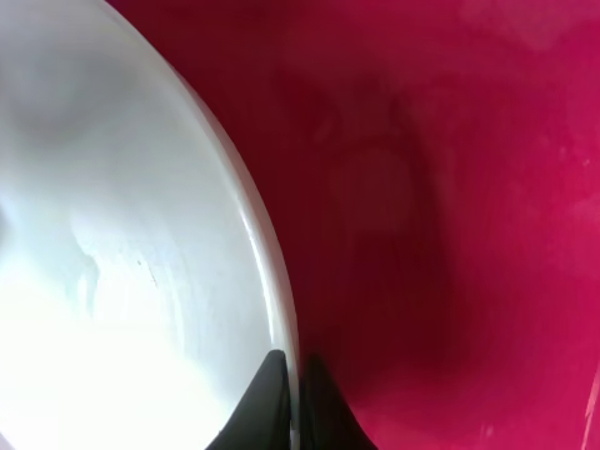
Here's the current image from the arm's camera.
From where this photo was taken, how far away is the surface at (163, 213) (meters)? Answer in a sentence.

Relative to the camera, the surface at (163, 213) sits at a depth of 0.104 m.

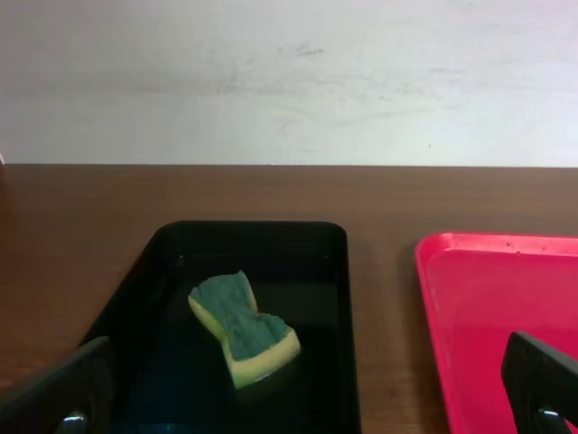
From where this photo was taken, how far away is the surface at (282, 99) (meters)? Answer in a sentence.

Relative to the camera, the surface at (282, 99) sits at a depth of 0.576 m.

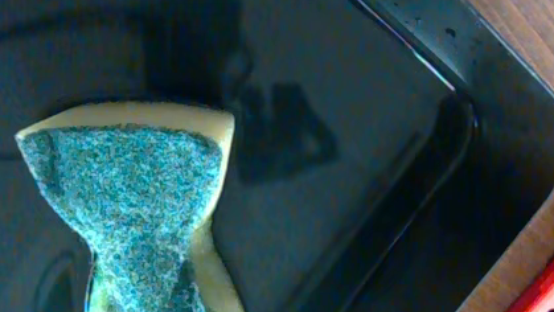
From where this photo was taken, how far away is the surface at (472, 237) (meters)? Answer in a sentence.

Relative to the camera, the surface at (472, 237) sits at a depth of 0.142 m.

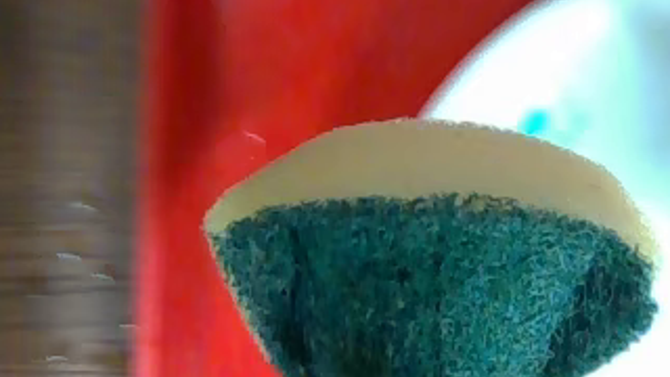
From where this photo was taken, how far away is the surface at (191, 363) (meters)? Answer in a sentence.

Relative to the camera, the surface at (191, 363) sits at a depth of 0.205 m.

